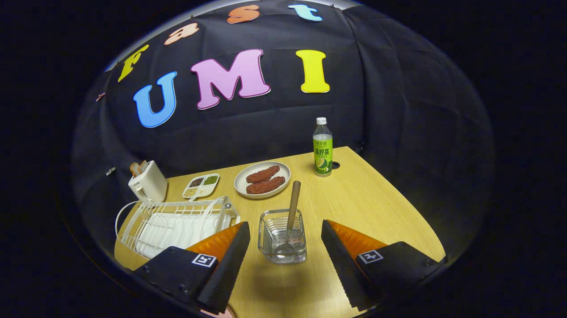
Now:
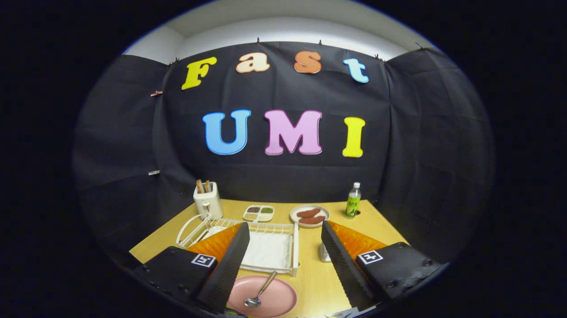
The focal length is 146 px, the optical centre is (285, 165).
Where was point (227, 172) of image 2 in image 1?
[165, 145]
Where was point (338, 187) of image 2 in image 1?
[302, 133]
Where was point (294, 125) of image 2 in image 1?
[227, 69]
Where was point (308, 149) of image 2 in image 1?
[252, 91]
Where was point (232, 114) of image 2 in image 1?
[158, 82]
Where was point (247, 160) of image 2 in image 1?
[182, 124]
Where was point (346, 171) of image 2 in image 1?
[310, 112]
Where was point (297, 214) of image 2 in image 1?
[247, 179]
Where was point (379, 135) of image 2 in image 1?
[348, 69]
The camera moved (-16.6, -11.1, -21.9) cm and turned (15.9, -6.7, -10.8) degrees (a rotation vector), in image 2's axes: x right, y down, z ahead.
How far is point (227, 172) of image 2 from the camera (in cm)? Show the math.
Match in image 1: (165, 145)
Lens distortion: too large to triangulate
Depth by eye ≈ 89.0 cm
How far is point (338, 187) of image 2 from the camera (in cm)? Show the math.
Match in image 1: (302, 133)
Lens distortion: small
Corrected for the turn = (302, 133) rotated by (-15.9, 6.7, 10.8) degrees = (321, 179)
Parallax in x = 321 − 338 = -17 px
Pixels from centre = 321 − 285 = 36 px
Depth = (focal length × move right − pixels from centre × move ahead) ÷ parallax = (146 × (-16.6) − 36 × (-21.9)) ÷ (-17) = (-2423.6 − (-788.4)) ÷ (-17) = -1635.2 ÷ (-17) = 96.2 cm
